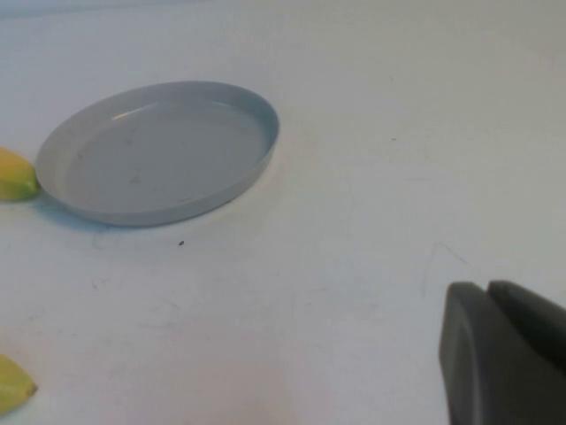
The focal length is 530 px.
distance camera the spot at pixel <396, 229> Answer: 344 mm
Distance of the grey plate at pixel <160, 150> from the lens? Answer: 437 mm
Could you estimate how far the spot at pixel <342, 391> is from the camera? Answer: 260 mm
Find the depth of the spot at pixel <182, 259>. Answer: 341 mm
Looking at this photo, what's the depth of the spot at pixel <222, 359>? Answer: 281 mm
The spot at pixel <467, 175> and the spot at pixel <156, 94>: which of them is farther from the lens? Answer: the spot at pixel <156, 94>
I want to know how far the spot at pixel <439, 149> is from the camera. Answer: 408 mm
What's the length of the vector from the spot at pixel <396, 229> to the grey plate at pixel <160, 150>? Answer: 206 mm
